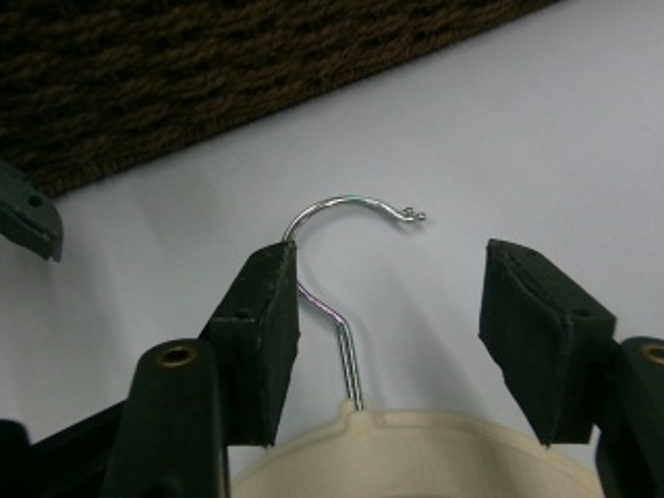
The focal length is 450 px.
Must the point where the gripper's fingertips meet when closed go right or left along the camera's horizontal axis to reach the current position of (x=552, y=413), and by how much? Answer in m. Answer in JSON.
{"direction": "right", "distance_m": 0.022}

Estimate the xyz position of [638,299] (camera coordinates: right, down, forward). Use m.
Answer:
(0.099, 0.016, 0.140)

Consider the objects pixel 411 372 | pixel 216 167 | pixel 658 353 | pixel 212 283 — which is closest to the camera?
pixel 658 353

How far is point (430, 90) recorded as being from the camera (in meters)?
0.200

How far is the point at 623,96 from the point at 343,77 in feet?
0.393

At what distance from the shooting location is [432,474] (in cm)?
12.2

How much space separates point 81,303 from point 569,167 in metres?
0.190

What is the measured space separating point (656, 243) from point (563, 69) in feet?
0.305

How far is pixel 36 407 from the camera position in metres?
0.149

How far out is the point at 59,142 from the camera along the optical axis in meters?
0.171

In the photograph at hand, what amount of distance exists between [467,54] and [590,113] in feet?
0.204

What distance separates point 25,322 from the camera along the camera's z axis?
16.6cm

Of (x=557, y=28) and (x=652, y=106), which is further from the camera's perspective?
(x=557, y=28)

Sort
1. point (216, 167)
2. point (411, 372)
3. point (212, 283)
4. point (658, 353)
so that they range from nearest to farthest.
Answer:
point (658, 353), point (411, 372), point (212, 283), point (216, 167)

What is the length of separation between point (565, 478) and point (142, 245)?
161mm

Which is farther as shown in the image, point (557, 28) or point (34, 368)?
point (557, 28)

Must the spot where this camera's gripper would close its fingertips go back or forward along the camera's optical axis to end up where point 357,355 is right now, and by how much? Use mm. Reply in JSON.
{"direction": "forward", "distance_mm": 32}

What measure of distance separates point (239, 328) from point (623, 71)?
0.684 feet

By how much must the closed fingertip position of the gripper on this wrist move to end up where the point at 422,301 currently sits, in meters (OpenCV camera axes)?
(0.016, 0.011, 0.038)

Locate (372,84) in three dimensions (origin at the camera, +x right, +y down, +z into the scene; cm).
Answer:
(1.9, -7.6, 20.7)

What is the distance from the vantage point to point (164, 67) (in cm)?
16.3

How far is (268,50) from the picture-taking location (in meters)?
0.172

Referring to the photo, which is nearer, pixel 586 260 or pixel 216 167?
pixel 586 260

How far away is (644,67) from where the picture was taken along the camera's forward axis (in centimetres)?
19.1

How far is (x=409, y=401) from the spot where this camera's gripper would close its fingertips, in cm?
4.6

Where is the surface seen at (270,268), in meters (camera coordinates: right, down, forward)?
(-0.012, 0.004, 0.089)

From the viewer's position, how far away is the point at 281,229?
17.3 centimetres
